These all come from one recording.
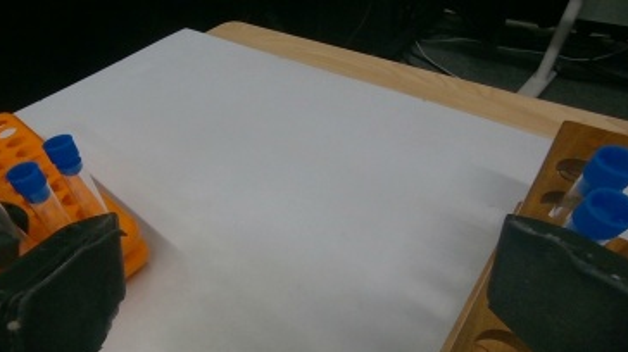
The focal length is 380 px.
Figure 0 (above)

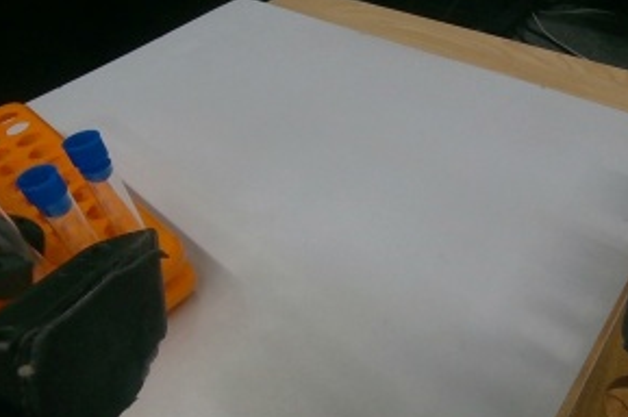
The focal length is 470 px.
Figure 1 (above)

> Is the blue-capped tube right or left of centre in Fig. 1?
left
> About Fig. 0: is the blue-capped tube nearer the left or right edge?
left
